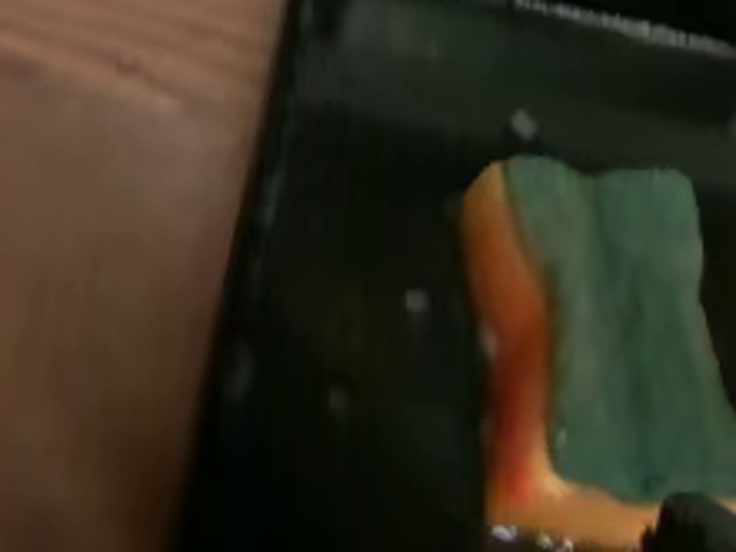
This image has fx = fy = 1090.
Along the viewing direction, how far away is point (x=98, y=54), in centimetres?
I'd estimate 30.0 centimetres.
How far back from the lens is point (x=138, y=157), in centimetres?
28.3 centimetres, roughly.
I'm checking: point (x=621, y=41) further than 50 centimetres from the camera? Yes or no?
no
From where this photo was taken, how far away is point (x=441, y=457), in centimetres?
About 25.2 centimetres from the camera.
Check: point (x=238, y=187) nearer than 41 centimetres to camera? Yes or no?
yes
